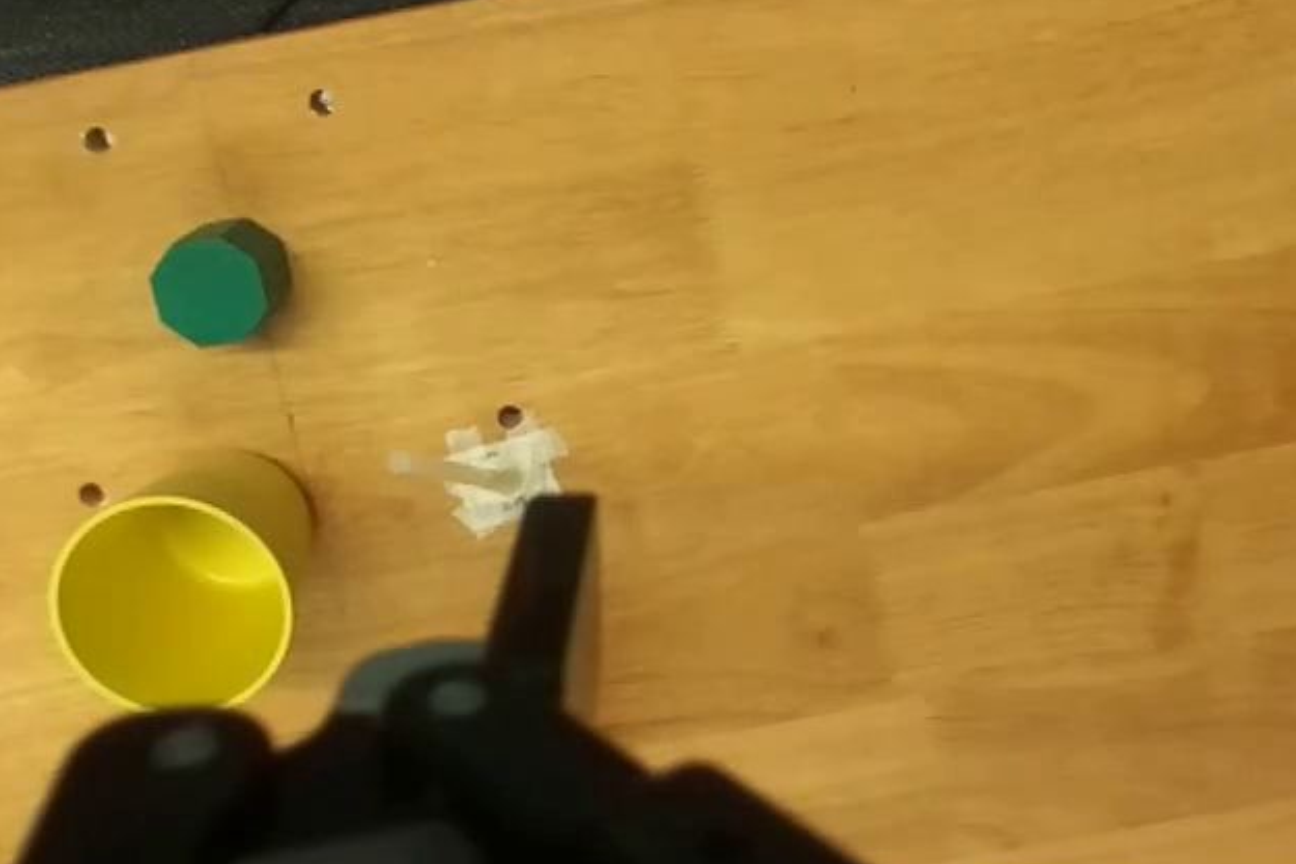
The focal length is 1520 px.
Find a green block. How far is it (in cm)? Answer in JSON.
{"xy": [224, 276], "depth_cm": 51.1}
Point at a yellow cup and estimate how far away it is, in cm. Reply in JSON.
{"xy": [171, 591], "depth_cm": 55.7}
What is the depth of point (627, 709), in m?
0.60
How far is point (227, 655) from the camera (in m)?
0.54
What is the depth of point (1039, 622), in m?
0.60
